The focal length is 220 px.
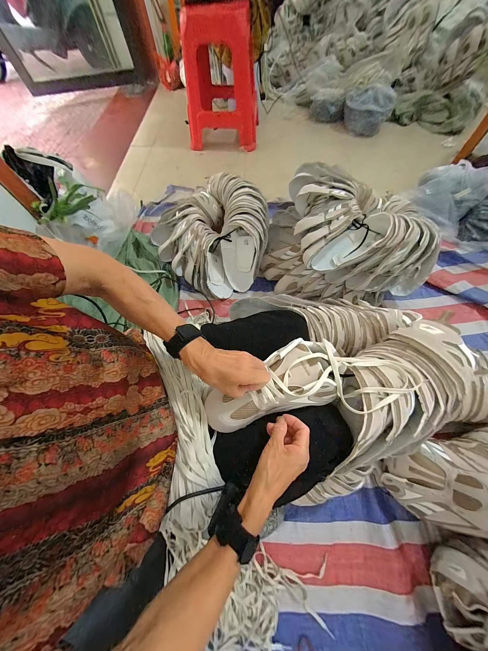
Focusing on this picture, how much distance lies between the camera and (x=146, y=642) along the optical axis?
0.20m

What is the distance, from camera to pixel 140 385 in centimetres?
29.8

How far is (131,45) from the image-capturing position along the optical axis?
1.42 m

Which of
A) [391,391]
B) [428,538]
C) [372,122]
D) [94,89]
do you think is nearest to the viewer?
[391,391]

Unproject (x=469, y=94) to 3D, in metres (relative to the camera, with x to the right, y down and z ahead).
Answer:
(1.326, -1.363, 1.269)

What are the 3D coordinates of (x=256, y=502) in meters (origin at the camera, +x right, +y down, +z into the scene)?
(0.015, 0.220, 0.267)

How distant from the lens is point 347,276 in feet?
2.20

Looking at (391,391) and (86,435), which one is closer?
(86,435)

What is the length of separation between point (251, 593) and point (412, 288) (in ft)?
3.00

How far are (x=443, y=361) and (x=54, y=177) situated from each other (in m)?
1.19

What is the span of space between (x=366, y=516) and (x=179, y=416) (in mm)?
577

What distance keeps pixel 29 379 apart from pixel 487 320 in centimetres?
118.5

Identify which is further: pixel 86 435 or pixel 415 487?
pixel 415 487

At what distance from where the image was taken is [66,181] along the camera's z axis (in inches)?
28.51

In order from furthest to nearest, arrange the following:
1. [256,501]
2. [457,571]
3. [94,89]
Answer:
[94,89] → [457,571] → [256,501]

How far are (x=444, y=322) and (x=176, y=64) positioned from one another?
2.25 meters

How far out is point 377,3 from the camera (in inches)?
58.44

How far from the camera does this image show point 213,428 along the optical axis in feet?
1.21

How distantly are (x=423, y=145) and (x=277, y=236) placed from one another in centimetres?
113.5

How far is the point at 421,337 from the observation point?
1.316 ft

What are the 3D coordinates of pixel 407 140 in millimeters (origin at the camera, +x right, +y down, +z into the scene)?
(964, -1085, 1266)

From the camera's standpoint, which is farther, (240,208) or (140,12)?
(140,12)

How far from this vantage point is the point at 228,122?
1.17 m
